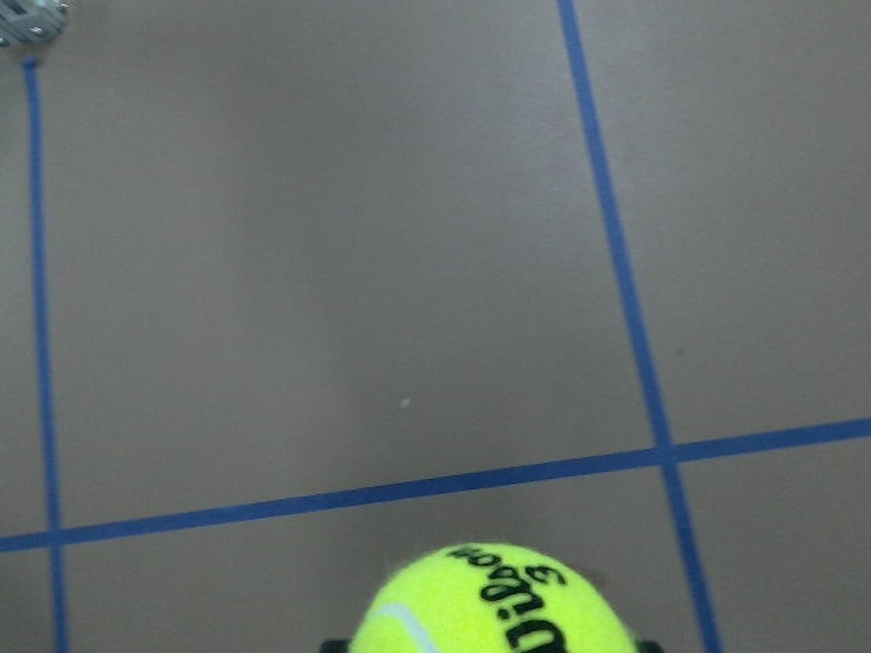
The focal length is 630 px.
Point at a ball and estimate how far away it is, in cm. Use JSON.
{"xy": [477, 597], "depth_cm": 12.7}
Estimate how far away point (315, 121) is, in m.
0.43
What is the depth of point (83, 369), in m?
0.42
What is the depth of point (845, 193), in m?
0.36
